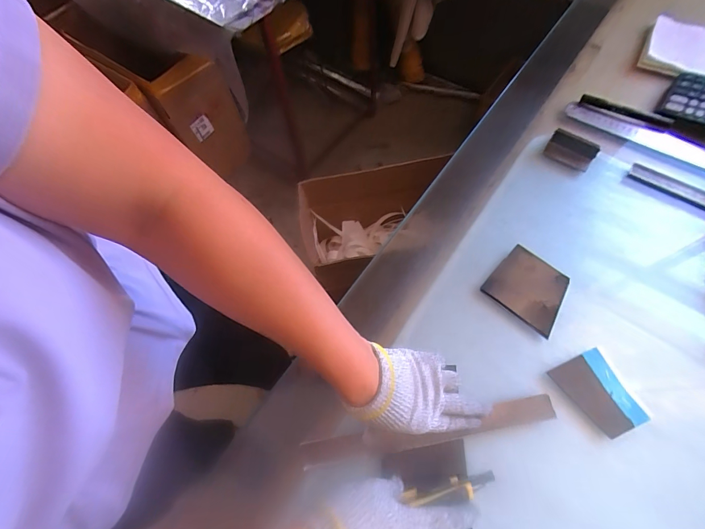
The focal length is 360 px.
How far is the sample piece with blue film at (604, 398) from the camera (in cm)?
42.0
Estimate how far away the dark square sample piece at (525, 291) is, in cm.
48.4
